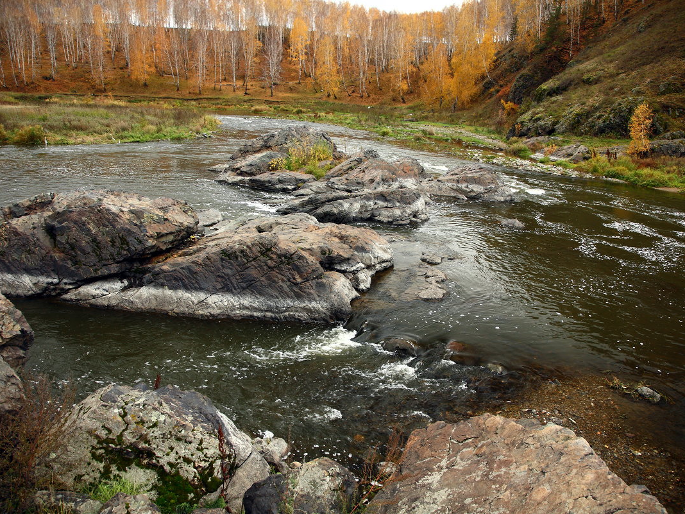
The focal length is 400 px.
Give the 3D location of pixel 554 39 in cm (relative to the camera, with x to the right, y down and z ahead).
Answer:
(3645, -3740, 6912)

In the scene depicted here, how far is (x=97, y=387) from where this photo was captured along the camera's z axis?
8140 mm

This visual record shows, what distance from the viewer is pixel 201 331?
10.7m

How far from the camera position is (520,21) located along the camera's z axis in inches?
3130

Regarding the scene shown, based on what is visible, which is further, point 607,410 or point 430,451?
point 607,410

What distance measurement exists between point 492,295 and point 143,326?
10.6 metres

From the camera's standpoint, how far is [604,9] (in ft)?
226

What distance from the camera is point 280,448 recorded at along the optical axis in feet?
22.0

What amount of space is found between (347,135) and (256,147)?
70.1ft

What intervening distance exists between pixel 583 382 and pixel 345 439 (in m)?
5.66

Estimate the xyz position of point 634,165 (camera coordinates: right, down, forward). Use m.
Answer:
(24.33, -7.64, 33.48)

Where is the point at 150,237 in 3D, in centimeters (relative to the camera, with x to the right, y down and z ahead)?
(-585, -59, 1222)

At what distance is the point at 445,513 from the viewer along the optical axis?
14.6 ft

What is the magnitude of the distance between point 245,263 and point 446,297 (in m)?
6.39

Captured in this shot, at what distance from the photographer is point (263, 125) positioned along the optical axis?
5626 centimetres

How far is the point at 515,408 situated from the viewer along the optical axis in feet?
26.4

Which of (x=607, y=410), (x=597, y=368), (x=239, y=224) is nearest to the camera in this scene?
(x=607, y=410)

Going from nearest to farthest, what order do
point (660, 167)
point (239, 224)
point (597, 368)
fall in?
point (597, 368) < point (239, 224) < point (660, 167)

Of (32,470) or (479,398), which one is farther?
(479,398)

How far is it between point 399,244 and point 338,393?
975 centimetres

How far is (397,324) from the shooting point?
1127 cm

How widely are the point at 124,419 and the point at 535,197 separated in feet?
88.5

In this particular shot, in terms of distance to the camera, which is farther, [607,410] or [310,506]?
[607,410]
